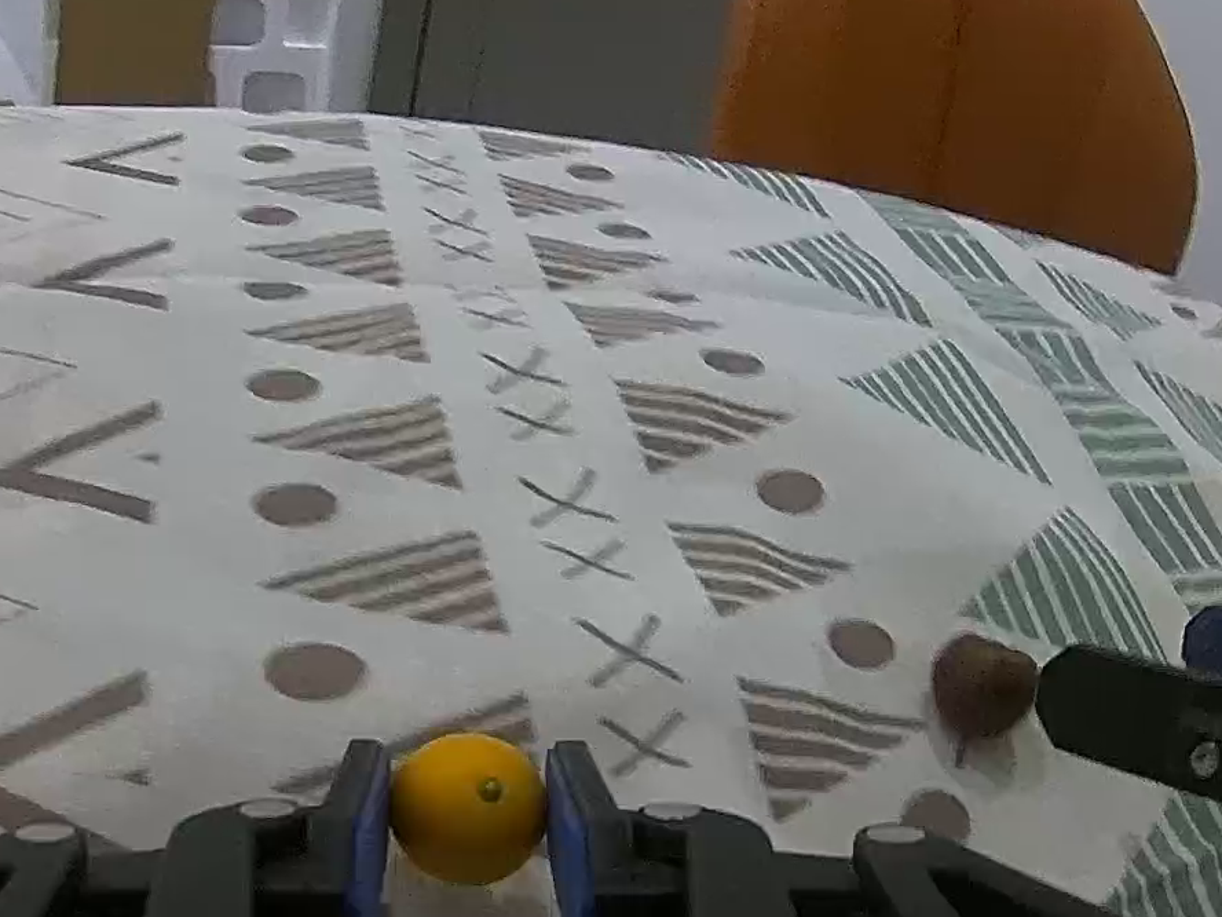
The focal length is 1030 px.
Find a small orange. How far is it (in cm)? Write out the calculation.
Location: (465, 793)
Opposite edges: (468, 734), (468, 883)
Span in the image = 883 - 734 = 149 px
Physical span: about 2.1 cm
Depth = focal length * physical span / span in the image = 1030 * 2.1 / 149 = 14.5 cm
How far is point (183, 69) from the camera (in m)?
1.425
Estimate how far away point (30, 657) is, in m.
0.183
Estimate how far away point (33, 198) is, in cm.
31.5
